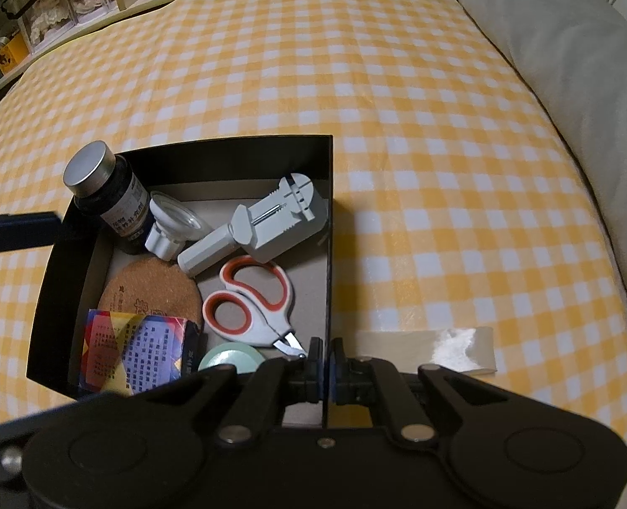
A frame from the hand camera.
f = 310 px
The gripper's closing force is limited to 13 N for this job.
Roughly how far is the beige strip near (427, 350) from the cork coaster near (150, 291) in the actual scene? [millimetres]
200 mm.
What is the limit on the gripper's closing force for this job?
The closing force is limited to 13 N.
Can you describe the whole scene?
A black-sided open box holding assorted small items sits on a yellow and white gingham cloth. A black gripper reaches in from the bottom of the view, near the box's right wall. A beige strip lies on the cloth beside the box, and a pale grey cushion-like surface is at the upper right.
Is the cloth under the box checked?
Yes, it is checked.
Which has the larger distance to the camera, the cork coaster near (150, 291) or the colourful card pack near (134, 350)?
The cork coaster.
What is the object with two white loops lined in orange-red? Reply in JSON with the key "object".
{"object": "scissors"}
